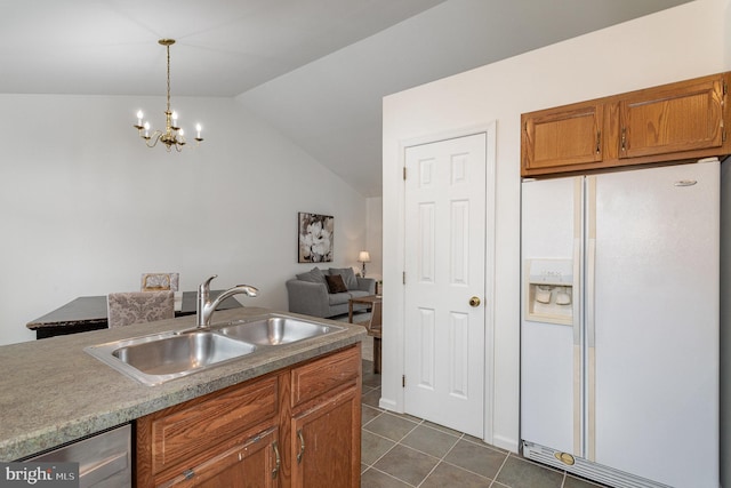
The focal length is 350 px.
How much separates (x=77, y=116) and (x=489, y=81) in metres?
4.55

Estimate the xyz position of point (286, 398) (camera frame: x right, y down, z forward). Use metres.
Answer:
(-0.29, 0.57, 1.31)

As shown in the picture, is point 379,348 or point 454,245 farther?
point 379,348

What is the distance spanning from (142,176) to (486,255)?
14.5ft

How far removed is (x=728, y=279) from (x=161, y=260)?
5459mm

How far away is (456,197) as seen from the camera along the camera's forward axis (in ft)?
8.45

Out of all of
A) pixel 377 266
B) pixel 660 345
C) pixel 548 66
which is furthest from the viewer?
pixel 377 266

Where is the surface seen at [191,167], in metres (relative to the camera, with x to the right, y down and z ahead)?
(-2.50, -1.10, 5.07)

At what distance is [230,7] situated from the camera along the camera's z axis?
8.82 ft

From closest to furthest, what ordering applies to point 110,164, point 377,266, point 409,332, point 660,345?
point 660,345, point 409,332, point 110,164, point 377,266

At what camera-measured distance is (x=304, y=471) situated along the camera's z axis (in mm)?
1371

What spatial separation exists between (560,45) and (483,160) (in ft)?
2.62

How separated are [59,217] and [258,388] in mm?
4287

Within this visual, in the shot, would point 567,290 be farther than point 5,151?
No

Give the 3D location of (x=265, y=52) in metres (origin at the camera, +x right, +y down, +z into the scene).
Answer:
(-1.04, -2.00, 3.69)

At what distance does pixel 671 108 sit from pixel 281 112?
16.5 feet

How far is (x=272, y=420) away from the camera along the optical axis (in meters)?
1.26

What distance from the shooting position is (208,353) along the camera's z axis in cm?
161

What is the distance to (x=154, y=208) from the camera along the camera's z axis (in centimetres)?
472

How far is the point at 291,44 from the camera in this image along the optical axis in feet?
11.8

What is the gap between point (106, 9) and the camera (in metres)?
2.47

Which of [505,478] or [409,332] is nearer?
[505,478]

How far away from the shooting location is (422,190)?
2750 millimetres
